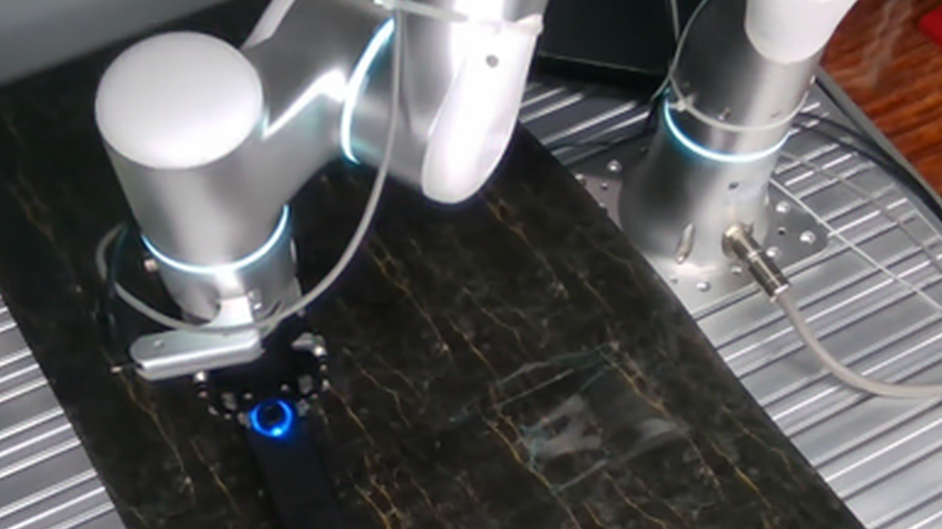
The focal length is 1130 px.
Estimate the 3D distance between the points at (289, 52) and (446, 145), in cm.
10.8
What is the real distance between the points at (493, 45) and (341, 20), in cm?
9.9
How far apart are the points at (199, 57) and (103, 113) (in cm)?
6.1
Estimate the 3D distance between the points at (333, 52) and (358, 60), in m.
0.016
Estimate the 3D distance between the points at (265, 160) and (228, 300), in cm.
12.8
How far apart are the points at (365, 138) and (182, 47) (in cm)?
13.3
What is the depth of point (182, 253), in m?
0.727
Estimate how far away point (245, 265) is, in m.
0.752
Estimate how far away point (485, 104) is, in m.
0.683
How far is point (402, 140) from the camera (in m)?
0.697
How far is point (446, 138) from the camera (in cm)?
68.5
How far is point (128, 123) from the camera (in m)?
0.616
